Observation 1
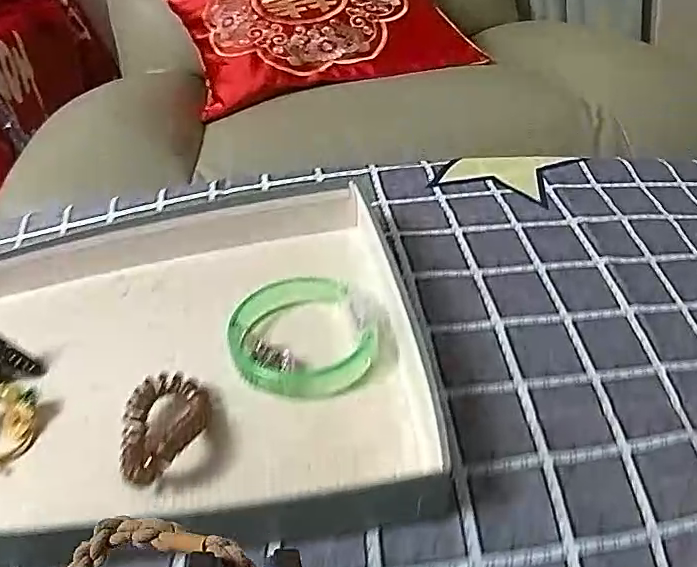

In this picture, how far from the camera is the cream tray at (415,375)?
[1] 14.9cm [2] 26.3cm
2
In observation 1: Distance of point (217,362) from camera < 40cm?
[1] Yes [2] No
1
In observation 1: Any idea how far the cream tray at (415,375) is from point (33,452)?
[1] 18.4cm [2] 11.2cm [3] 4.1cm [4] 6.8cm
1
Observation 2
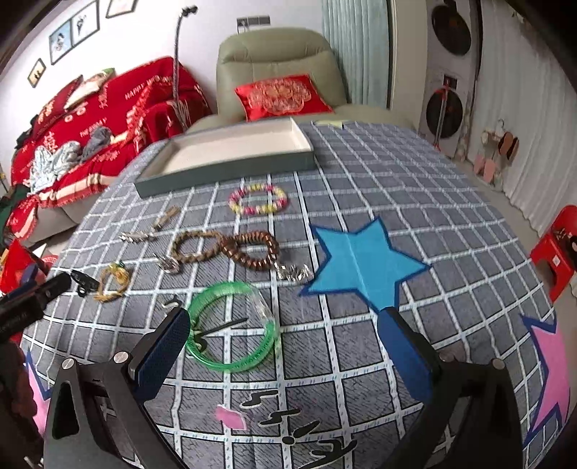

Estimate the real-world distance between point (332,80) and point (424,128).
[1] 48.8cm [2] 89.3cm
2
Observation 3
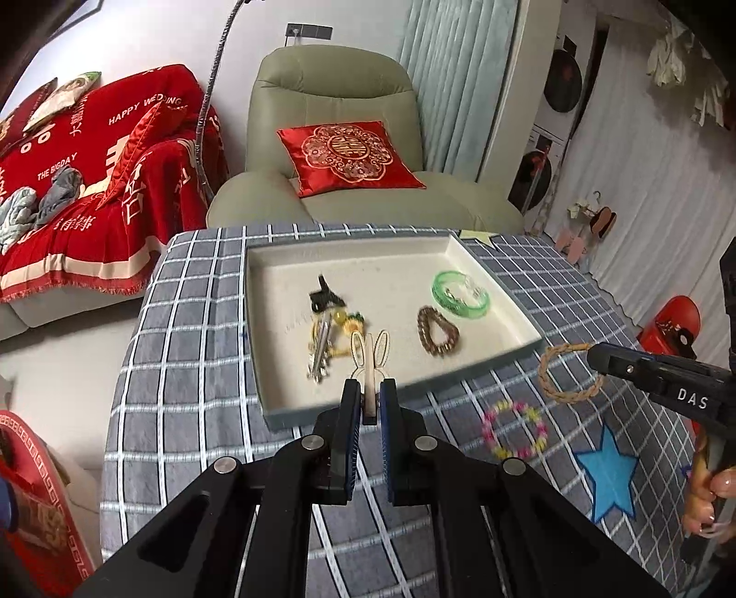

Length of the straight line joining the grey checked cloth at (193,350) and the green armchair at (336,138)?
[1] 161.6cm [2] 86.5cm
2
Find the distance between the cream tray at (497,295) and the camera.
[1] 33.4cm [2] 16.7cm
1
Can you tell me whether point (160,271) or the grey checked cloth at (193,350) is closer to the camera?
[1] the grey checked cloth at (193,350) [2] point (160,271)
1
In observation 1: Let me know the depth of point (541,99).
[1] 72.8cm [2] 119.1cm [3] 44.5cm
1
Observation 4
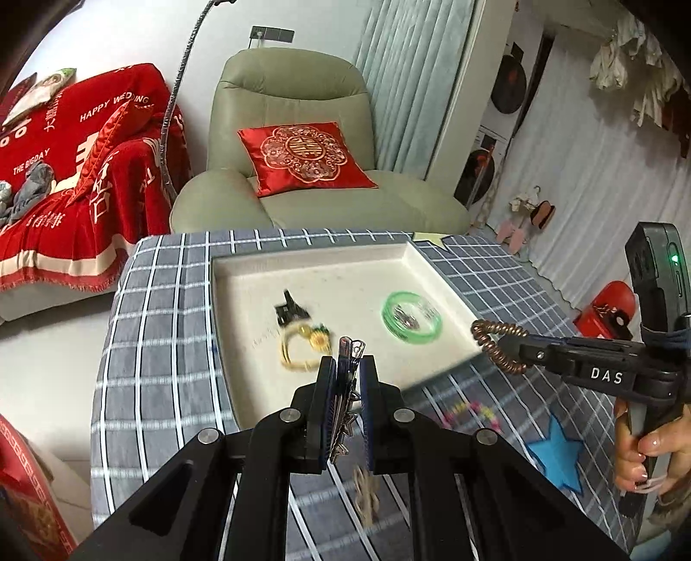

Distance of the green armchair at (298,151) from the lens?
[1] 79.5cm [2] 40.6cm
1
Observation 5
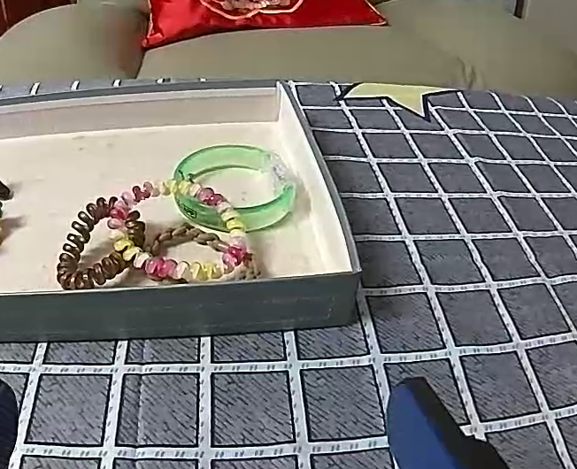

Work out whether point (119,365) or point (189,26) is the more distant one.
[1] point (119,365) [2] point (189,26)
2
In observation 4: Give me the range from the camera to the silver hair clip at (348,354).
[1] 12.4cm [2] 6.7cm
1
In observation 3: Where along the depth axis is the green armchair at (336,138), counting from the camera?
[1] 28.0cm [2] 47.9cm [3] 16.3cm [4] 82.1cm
4
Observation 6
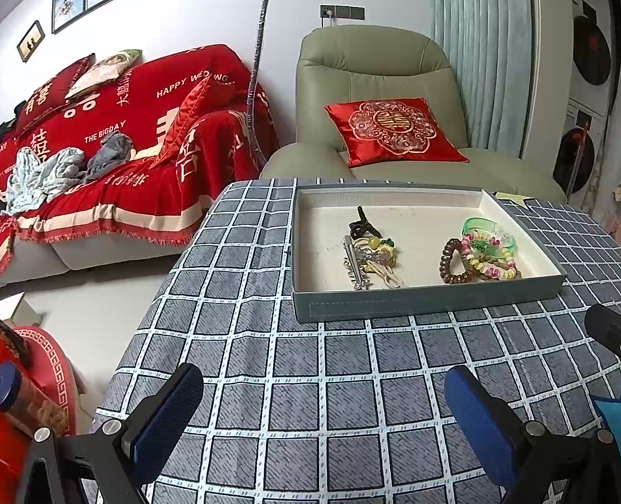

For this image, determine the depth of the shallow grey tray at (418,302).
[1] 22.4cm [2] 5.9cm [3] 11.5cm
1
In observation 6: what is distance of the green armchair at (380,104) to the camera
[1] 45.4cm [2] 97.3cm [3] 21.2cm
2
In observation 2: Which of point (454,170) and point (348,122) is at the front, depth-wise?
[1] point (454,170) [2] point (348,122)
1
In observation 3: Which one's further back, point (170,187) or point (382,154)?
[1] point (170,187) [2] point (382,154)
2
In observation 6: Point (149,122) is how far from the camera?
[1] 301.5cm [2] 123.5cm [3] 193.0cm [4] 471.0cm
2
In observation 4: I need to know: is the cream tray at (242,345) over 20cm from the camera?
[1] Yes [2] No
1
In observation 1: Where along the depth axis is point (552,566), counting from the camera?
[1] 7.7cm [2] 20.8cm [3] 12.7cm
2
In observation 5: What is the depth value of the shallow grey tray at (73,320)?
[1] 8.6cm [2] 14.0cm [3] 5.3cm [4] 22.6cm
4
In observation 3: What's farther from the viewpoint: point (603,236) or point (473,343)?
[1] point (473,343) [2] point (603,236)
2
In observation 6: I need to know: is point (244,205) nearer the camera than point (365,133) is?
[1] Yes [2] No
1
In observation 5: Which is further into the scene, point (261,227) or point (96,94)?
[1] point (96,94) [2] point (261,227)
1
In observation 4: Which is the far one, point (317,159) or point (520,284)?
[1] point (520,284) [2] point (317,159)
2
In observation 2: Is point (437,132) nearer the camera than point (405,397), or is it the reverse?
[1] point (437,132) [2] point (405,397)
2
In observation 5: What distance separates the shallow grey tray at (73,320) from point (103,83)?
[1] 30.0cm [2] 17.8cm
1
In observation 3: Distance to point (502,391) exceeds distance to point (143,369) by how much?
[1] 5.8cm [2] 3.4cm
1
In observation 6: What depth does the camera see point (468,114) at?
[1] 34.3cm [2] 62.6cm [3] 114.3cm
3
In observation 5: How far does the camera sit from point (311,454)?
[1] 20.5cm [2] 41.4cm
1
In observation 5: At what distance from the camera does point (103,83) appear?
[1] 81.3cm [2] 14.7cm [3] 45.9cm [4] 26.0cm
3
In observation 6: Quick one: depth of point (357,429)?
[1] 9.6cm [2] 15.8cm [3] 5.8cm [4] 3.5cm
2
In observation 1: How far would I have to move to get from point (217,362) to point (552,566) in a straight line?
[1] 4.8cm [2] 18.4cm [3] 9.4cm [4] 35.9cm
2
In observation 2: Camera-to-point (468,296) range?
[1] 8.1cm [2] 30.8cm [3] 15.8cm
3
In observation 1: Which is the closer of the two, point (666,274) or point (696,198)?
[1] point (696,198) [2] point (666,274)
2
